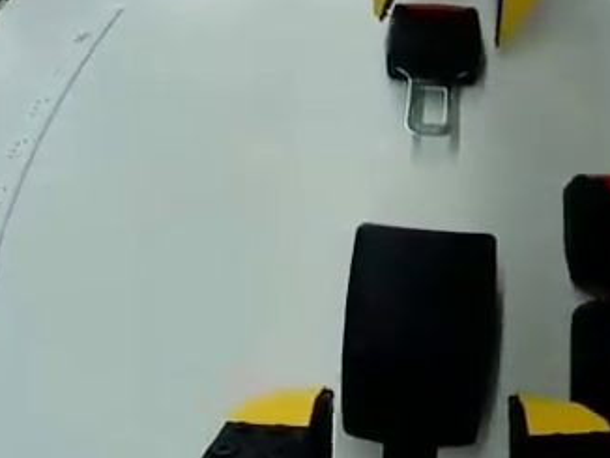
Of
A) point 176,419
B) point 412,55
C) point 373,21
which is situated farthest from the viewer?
point 373,21

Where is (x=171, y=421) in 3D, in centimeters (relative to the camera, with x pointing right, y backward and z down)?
(-6.6, -15.9, 8.6)

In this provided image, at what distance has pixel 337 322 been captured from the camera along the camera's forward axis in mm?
157

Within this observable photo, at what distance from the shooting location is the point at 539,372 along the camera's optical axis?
12.7 cm

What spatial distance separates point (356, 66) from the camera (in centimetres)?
20.8

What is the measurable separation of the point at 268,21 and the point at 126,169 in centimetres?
13.4

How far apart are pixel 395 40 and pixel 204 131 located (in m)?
0.116

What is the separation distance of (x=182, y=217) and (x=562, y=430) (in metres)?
0.183

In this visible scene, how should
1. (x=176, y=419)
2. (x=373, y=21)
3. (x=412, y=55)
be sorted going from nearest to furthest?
(x=176, y=419) → (x=412, y=55) → (x=373, y=21)

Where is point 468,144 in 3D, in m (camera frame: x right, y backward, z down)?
(0.077, -0.172, -0.040)

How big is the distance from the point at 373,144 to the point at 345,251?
0.055 m

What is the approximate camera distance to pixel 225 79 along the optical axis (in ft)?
0.754

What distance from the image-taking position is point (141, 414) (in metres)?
0.164

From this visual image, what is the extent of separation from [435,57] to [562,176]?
0.087 metres

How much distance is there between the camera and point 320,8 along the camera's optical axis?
23.8 centimetres

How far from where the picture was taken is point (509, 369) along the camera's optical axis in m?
0.132

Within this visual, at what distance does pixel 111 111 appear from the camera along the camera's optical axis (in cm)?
25.0

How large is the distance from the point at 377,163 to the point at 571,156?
9.7 centimetres

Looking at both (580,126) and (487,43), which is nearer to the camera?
(580,126)

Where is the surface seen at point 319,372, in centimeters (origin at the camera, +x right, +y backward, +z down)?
(0.3, -15.2, 5.7)

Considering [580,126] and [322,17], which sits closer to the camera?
[580,126]

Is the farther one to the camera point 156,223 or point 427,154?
point 156,223

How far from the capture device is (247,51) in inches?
9.30
